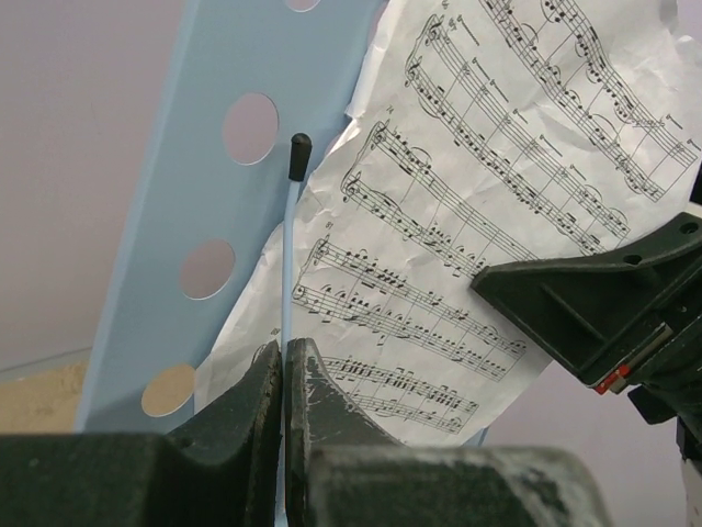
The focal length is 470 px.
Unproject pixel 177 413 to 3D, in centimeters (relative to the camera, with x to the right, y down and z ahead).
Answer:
(-6.1, 5.2, 16.0)

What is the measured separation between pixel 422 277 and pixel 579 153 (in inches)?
3.62

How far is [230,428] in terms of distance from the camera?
0.078m

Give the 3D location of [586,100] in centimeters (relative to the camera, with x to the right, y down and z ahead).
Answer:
(10.2, -7.1, 21.3)

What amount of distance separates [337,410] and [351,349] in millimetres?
124

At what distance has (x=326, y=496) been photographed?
0.031 m

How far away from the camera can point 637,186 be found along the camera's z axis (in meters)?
0.238

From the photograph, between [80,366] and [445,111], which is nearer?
[445,111]

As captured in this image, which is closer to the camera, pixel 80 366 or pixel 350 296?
pixel 350 296

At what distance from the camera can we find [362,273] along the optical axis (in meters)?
0.194

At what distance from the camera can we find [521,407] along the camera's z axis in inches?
29.95

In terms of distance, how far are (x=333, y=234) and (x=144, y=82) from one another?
54.3cm

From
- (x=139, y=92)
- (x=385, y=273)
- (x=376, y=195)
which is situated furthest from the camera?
(x=139, y=92)

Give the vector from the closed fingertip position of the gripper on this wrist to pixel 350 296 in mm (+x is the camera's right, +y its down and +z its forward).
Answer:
(18, -13, 48)

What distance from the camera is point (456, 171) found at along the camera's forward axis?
0.204 meters

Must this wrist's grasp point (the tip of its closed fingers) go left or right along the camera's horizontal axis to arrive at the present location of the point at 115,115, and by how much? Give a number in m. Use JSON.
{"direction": "left", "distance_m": 0.289}

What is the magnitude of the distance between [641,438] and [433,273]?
63.4 cm

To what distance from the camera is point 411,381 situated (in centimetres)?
24.6

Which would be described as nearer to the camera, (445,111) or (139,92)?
(445,111)

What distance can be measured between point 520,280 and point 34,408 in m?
0.735

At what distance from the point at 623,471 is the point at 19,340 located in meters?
0.918

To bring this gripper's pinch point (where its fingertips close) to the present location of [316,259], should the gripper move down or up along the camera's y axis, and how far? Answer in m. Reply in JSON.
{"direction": "up", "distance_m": 0.028}

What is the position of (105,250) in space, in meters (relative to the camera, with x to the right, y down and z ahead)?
(-0.387, -0.020, 0.715)

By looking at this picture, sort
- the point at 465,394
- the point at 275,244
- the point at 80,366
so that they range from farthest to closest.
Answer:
the point at 80,366, the point at 465,394, the point at 275,244

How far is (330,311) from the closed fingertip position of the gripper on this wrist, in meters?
0.046

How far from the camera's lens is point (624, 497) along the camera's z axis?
69.9 cm

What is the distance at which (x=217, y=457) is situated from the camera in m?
0.063
